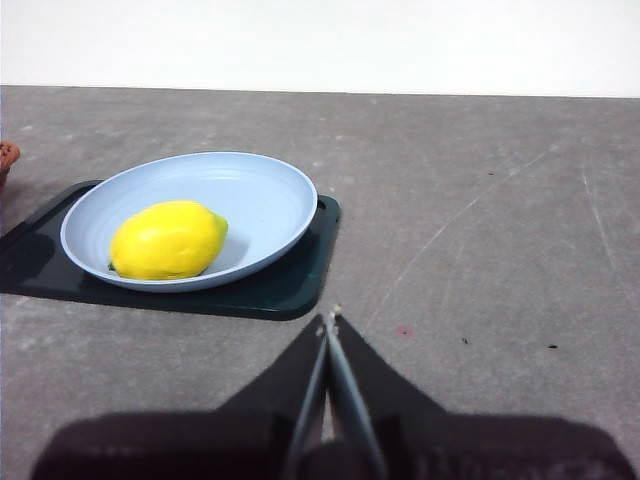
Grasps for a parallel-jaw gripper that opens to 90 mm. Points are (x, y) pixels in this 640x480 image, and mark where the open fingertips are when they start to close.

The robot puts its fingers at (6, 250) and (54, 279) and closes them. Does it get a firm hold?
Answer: No

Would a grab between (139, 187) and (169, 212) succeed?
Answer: Yes

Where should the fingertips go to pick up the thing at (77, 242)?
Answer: [[43, 273], [140, 241]]

